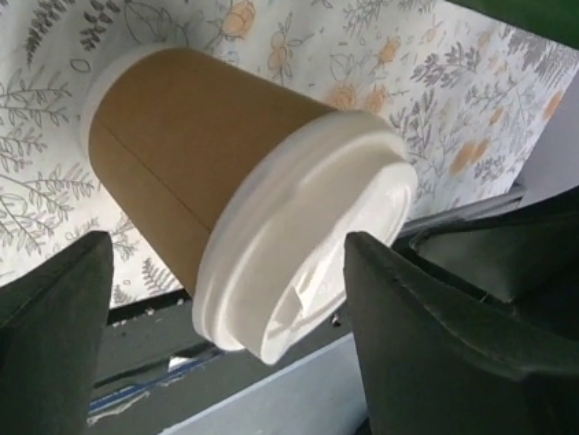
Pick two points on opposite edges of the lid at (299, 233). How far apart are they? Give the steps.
Physical size ≈ 8.3 cm
Edges: (212, 339), (389, 125)
Apparent size = √((389 - 212)² + (339 - 125)²) = 278 px
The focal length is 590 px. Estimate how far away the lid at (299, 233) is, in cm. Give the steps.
Depth = focal length · physical size / apparent size = 590 · 8.3 / 278 = 17.6 cm
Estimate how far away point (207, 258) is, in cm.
16.0
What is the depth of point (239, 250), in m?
0.157
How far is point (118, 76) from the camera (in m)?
0.214
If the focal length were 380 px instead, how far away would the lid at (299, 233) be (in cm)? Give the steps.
Depth = focal length · physical size / apparent size = 380 · 8.3 / 278 = 11.3 cm
